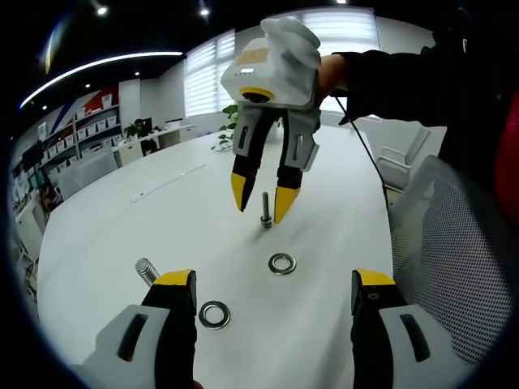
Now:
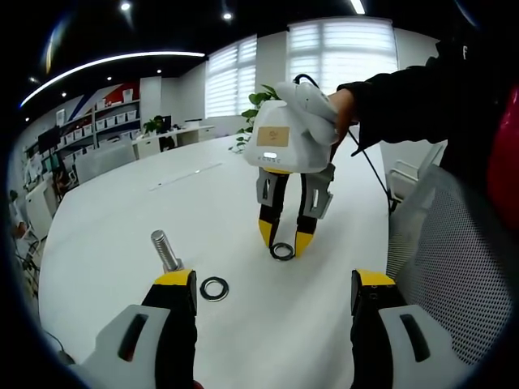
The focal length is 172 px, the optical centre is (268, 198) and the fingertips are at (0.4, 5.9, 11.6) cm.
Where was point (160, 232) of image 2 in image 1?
[145, 262]
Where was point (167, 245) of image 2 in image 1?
[153, 272]
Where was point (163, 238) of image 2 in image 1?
[149, 268]
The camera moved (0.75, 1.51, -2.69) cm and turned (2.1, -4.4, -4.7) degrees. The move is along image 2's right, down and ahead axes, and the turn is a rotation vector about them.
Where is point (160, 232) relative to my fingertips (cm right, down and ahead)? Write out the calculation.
Match in image 1: (145, 262)
Lens distortion: too large to triangulate
Estimated depth: about 16.6 cm
Right of the camera: about -12.5 cm
Down from the camera: about 4.0 cm
Offset = (right, down, depth) - fingertips = (-12.5, 4.0, 16.6) - (0.4, 5.9, 11.6) = (-12.9, -1.9, 5.0) cm
Would the fingertips close on that exact spot? no
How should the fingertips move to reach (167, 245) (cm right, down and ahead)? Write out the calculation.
Match in image 1: (153, 272)
Lens distortion: too large to triangulate
Estimated depth: about 17.1 cm
Right of the camera: about -11.9 cm
Down from the camera: about 5.6 cm
Offset = (right, down, depth) - fingertips = (-11.9, 5.6, 17.1) - (0.4, 5.9, 11.6) = (-12.3, -0.3, 5.5) cm
Would the fingertips close on that exact spot? no
